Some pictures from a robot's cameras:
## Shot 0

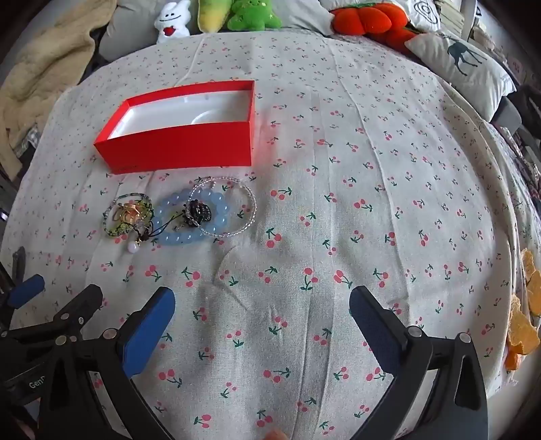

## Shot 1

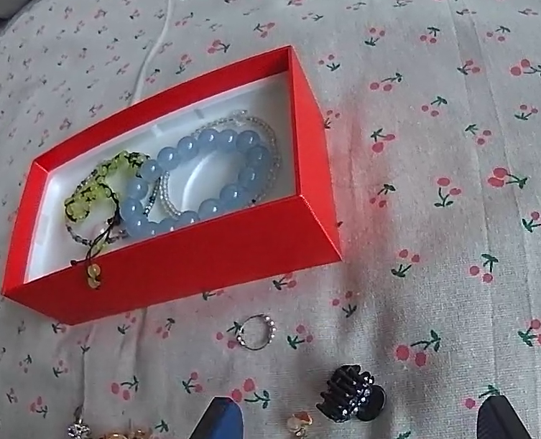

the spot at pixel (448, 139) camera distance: 20.4 centimetres
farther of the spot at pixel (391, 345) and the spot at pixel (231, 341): the spot at pixel (231, 341)
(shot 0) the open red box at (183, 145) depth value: 18.4 centimetres
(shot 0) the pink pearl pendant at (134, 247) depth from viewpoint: 16.6 centimetres
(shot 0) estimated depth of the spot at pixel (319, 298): 14.1 centimetres
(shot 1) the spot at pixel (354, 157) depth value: 22.3 centimetres
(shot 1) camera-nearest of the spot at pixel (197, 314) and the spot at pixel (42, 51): the spot at pixel (197, 314)
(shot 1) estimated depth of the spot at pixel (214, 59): 30.1 centimetres
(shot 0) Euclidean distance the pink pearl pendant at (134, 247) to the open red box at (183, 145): 11.0 centimetres
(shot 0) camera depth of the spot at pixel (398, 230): 17.1 centimetres
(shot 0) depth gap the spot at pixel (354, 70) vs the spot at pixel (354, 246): 14.2 centimetres
